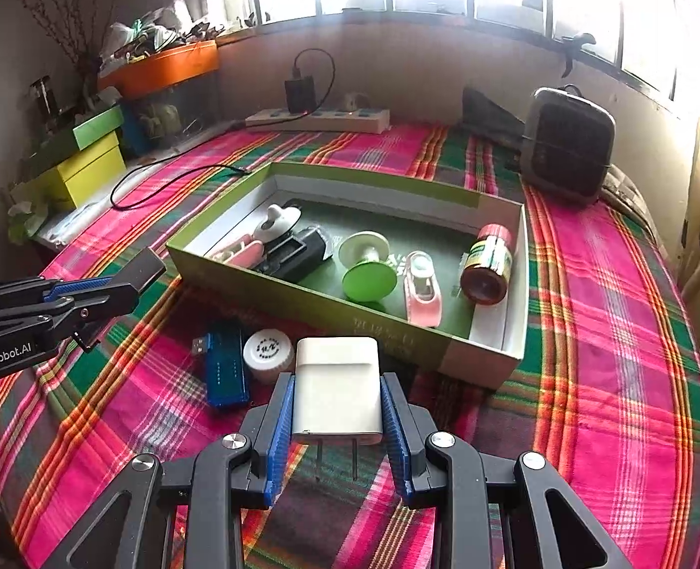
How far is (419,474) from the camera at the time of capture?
2.60 inches

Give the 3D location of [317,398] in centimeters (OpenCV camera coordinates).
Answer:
(-1.1, 4.0, 10.3)

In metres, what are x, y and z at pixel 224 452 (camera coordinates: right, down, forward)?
(-0.033, 0.044, 0.068)

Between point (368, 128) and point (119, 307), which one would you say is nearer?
point (119, 307)

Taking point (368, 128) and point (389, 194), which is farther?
point (368, 128)

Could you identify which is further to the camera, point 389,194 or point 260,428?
point 389,194

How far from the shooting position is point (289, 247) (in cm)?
20.6

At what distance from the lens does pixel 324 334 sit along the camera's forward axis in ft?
0.596

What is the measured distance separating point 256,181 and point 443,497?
29.0 cm

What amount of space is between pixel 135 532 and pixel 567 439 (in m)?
0.193

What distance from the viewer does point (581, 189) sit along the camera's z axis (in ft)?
0.944

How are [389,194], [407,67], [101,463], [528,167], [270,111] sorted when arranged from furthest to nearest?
[270,111]
[407,67]
[528,167]
[389,194]
[101,463]

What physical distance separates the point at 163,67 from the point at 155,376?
57.4cm

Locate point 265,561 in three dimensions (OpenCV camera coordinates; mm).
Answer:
(-36, 124, 93)

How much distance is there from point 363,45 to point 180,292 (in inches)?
20.45

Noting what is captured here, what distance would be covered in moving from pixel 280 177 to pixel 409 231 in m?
0.146

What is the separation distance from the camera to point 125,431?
5.26 inches

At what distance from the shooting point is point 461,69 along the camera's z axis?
408mm

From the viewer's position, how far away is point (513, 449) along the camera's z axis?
0.416 feet

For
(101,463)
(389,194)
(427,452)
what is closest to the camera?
(427,452)

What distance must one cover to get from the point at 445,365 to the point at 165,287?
21.5 cm

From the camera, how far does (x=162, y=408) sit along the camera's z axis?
0.482ft

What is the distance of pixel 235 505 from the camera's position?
0.181ft
